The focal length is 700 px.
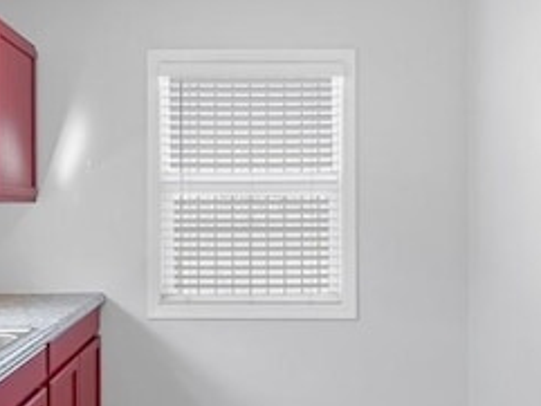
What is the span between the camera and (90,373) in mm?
3327

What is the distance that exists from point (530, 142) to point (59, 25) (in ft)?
7.79

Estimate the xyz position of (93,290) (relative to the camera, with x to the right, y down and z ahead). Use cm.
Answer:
(-93, 46, 360)

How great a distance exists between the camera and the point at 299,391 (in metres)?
3.66

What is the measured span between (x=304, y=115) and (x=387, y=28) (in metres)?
0.63

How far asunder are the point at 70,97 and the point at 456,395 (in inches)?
100

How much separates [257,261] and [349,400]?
87cm

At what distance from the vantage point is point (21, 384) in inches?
89.0

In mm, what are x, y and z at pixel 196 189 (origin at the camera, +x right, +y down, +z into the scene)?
(-401, -71, 3683)

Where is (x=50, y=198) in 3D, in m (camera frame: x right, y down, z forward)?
(-1.16, -0.02, 3.58)

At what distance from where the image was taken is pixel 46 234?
3575mm

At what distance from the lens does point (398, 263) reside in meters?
3.70

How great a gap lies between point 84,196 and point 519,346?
86.9 inches

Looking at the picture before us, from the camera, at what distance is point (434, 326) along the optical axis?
371 cm

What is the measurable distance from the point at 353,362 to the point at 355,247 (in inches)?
23.5

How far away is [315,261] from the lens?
3738 millimetres

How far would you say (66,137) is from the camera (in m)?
3.59

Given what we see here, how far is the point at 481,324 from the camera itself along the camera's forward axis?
3.53 m
